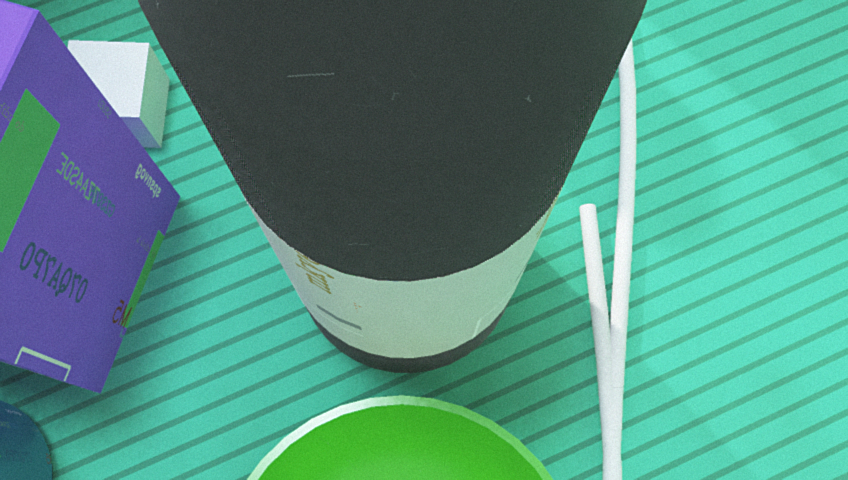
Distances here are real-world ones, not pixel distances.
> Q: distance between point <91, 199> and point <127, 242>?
About 42 millimetres
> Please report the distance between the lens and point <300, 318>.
About 366 millimetres
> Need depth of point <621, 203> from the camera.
About 375 millimetres
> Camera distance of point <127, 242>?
About 339 millimetres
